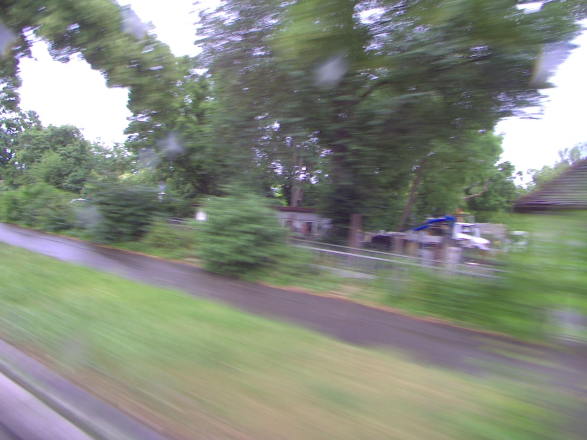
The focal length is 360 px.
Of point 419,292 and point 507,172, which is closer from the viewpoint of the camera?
point 419,292

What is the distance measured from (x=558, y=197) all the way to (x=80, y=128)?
1873 inches

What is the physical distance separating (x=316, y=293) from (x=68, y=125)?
153ft

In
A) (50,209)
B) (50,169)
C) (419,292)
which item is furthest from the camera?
(50,169)

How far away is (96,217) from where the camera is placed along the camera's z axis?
10391mm

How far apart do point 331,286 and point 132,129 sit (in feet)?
68.9

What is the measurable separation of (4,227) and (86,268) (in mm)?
8834

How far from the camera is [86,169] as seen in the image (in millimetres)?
37961

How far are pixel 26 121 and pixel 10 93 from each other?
5129 cm

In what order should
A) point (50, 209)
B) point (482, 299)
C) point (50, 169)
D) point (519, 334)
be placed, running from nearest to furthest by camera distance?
point (519, 334)
point (482, 299)
point (50, 209)
point (50, 169)

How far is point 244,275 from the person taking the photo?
8.06 metres

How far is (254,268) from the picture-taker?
8512 millimetres

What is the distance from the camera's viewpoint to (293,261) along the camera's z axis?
788cm

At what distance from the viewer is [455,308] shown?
652 cm

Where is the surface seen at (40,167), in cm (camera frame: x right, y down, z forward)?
(-2706, -540, 3794)

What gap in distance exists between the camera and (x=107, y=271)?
20.7 feet

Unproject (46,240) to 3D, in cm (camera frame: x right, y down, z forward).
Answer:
(-731, 59, 1040)

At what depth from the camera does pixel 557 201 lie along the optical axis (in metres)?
11.8

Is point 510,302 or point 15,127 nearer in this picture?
point 510,302

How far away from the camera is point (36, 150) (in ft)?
135

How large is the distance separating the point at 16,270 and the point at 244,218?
4.36 meters

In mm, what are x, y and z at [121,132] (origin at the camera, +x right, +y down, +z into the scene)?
(-11126, -5416, 23183)

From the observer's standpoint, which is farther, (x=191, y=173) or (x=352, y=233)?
(x=191, y=173)
